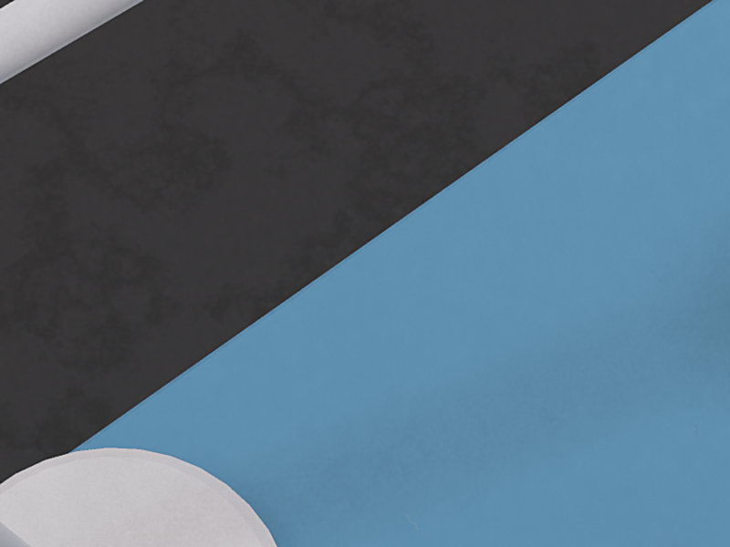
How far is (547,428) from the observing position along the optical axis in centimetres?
79.4

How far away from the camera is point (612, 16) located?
1.840m

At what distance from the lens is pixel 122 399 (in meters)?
1.704

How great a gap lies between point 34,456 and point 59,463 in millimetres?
927

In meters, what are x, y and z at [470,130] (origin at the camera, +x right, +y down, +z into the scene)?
(0.082, -0.112, 1.798)

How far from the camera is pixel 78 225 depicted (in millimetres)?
1764

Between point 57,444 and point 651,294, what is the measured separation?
0.941 m

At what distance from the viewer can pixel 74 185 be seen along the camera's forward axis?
1779 mm

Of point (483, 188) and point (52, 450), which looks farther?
point (52, 450)

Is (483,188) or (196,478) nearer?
(196,478)

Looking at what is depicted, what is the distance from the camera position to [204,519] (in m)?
0.762

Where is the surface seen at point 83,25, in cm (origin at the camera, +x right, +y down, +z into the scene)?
(-5.2, -4.6, 42.3)

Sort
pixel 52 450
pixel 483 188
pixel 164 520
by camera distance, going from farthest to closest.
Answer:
pixel 52 450, pixel 483 188, pixel 164 520

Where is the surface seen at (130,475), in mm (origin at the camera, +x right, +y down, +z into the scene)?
(-79, 68, 769)

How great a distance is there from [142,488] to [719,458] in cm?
19.7

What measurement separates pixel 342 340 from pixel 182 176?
3.240 ft

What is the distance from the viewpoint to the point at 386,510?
0.782m

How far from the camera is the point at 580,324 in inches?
31.91

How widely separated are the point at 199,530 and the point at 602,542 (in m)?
0.136

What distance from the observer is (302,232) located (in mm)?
1761

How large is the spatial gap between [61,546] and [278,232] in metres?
1.011

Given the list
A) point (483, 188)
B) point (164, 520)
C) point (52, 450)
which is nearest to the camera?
point (164, 520)

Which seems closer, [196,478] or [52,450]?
[196,478]
